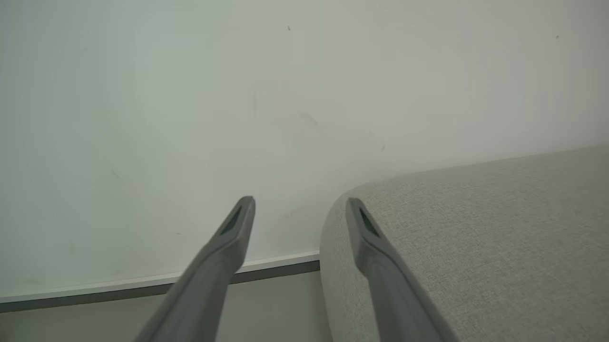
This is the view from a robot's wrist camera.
> From the camera's point of view, which is nearer: point (485, 65) or point (142, 267)?
(a) point (485, 65)
(b) point (142, 267)
a
> how far point (142, 267) from point (485, 65)
(a) 1946 mm
(b) 947 mm
b
> Quick one: depth of point (194, 93)?
(a) 96 mm
(b) 158 mm
(c) 261 mm
(d) 432 mm
d
> In this picture, how far from the camera is point (544, 33)?
(a) 246 mm
(b) 424 mm
b
> Along the viewing direction, how far away is point (485, 59)?
(a) 941 mm
(b) 646 mm
(c) 444 mm
c
> Could you estimate how far point (69, 186) is from the camera?
(a) 46 mm
(b) 222 mm
(c) 488 mm
(d) 101 mm
c
